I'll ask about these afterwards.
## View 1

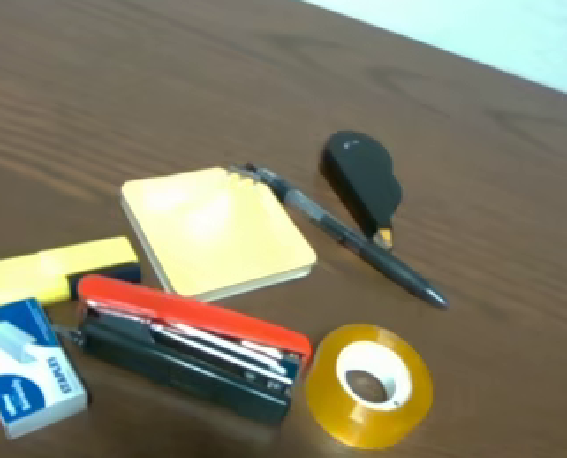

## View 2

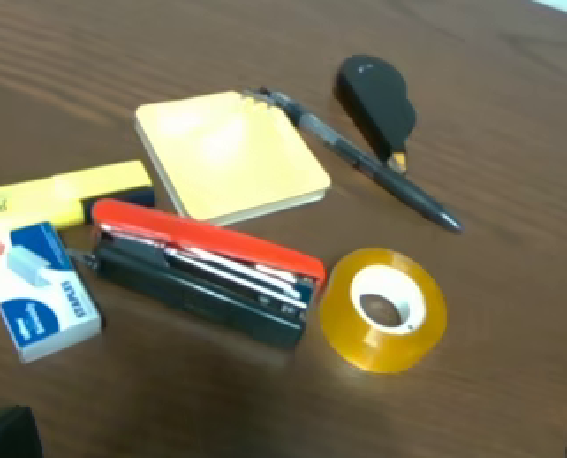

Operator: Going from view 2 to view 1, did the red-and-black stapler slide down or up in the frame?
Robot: down
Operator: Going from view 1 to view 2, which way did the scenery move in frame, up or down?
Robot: up
